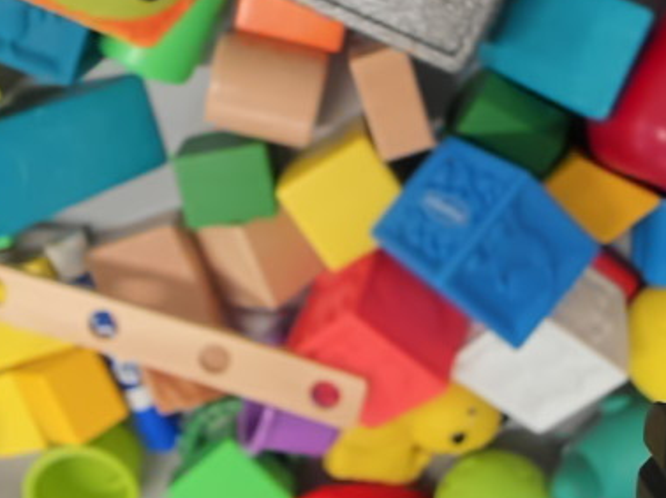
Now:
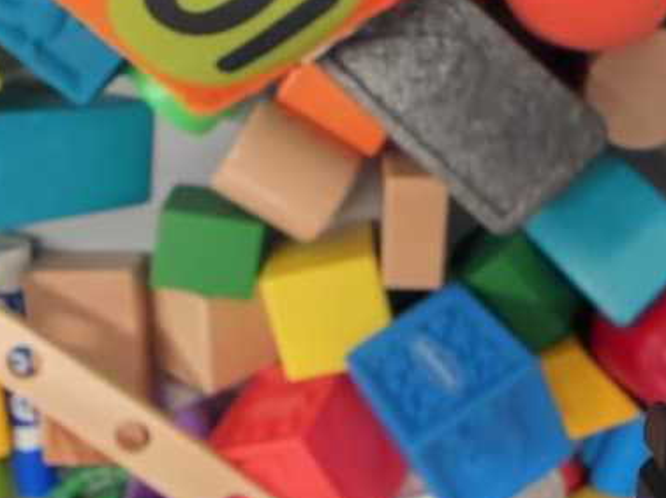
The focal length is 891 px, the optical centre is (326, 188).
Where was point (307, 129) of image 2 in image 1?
[270, 44]
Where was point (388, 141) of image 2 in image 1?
[346, 32]
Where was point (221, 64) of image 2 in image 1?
out of view
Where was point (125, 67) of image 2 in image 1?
[94, 41]
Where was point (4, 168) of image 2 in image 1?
[28, 163]
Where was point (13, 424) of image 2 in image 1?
[122, 389]
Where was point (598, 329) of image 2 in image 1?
[591, 136]
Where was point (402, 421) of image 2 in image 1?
[426, 264]
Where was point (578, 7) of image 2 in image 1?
out of view
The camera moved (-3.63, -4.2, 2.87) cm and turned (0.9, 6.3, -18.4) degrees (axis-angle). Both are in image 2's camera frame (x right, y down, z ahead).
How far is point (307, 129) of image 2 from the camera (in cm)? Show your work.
In image 1: (270, 44)
Lens distortion: small
Corrected for the turn = (270, 44) rotated by (-0.9, -6.3, 18.4) degrees = (219, 31)
Parallax in y = 31 - 129 = -98 px
Pixels from centre = 31 - 188 = -157 px
Depth = (focal length * move down - pixels from centre * move ahead) / parallax = (891 * (-4.2) - (-157) * 2.87) / (-98) = (-3742.2 - (-450.59)) / (-98) = -3291.61 / (-98) = 33.6 cm
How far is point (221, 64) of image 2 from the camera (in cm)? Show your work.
In image 1: out of view, so can't triangulate
Estimated depth ~ 24.4 cm
